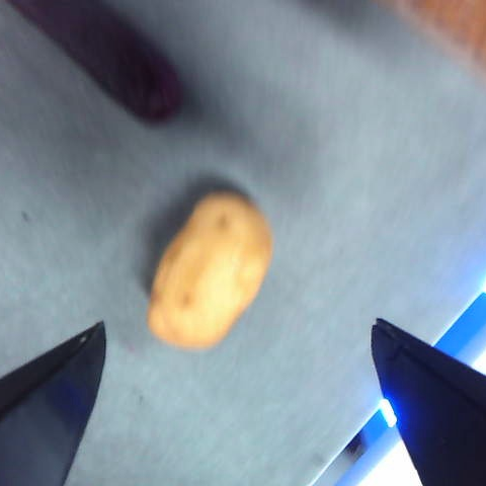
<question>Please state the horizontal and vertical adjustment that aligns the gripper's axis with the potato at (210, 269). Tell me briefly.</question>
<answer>It's 1.6 centimeters left and 2.7 centimeters down.</answer>
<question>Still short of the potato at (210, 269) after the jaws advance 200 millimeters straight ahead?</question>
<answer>no</answer>
